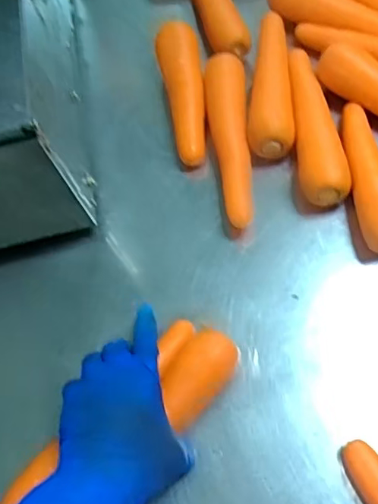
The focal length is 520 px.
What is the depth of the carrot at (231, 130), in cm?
53.6
